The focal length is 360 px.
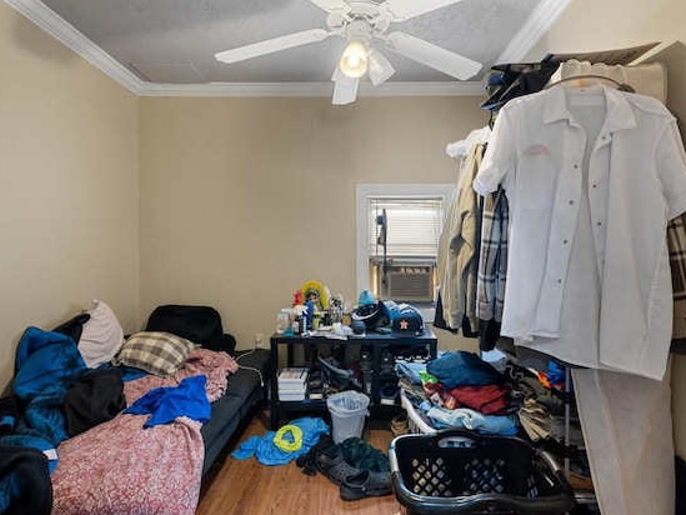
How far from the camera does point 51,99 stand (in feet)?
7.40

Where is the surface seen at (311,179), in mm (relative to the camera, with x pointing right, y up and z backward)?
(-253, 653, -3028)

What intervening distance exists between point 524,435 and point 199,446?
1.45m

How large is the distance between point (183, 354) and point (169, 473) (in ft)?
3.70

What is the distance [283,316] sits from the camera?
8.51 ft

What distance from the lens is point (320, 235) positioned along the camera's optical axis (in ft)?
9.99

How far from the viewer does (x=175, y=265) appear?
3.13 m

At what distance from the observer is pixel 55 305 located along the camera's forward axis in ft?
7.53

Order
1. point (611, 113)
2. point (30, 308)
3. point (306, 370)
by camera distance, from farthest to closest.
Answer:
point (306, 370) > point (30, 308) > point (611, 113)

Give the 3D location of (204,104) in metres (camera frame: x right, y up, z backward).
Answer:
(-1.15, 1.28, -3.07)

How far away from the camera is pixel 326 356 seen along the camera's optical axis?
2.95m

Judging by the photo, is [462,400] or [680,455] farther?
[462,400]

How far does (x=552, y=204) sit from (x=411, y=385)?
138 cm

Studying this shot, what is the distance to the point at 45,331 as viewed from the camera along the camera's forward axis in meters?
2.09

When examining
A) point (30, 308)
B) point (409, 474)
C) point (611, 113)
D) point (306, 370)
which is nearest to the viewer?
point (611, 113)

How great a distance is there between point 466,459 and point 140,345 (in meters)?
2.08

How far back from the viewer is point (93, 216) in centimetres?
263

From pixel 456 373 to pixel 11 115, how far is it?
2.70 m

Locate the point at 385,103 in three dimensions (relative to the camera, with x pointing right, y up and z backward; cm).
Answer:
(36, 128, -298)

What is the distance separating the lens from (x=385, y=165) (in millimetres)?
2993

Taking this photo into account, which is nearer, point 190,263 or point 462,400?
point 462,400

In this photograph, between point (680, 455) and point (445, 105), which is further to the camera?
point (445, 105)

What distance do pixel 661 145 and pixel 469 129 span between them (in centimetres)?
213
